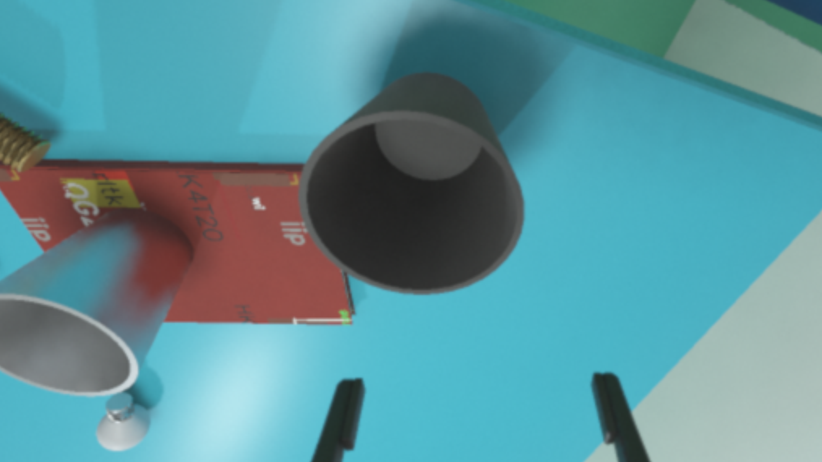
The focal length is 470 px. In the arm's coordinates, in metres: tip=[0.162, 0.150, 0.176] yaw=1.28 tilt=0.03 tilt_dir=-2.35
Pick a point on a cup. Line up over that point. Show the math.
Cup: at (414, 190)
Where the gripper would land: (480, 139)
Offset right in the image ≈ -0.036 m
Offset up in the image ≈ -0.024 m
Image right, in the arm's axes = (cos(yaw), sin(yaw)) = (cos(1.28), sin(1.28)) = (0.287, 0.958)
Image up, in the arm's axes = (-sin(yaw), cos(yaw)) = (-0.958, 0.287)
Move = offset right × image right + offset up × image up = -0.036 × (0.287, 0.958) + (-0.024) × (-0.958, 0.287) = (0.013, -0.041) m
New position = tip + move = (0.162, 0.150) + (0.013, -0.041) = (0.175, 0.109) m
Length of the move = √(0.013² + (-0.041)²) = 0.043 m
Already lined up (within 0.02 m)? 0.043 ≥ 0.02, so no
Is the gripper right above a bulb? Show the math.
Bulb: at (122, 423)
Where the gripper would land: (480, 139)
Offset right in the image ≈ -0.282 m
Offset up in the image ≈ -0.233 m
Image right, in the arm's axes = (cos(yaw), sin(yaw)) = (cos(1.28), sin(1.28)) = (0.287, 0.958)
Image up, in the arm's axes = (-sin(yaw), cos(yaw)) = (-0.958, 0.287)
Move = offset right × image right + offset up × image up = -0.282 × (0.287, 0.958) + (-0.233) × (-0.958, 0.287) = (0.142, -0.337) m
New position = tip + move = (0.162, 0.150) + (0.142, -0.337) = (0.304, -0.187) m
Length of the move = √(0.142² + (-0.337)²) = 0.366 m
Lined up (within 0.02 m)? 0.366 ≥ 0.02, so no
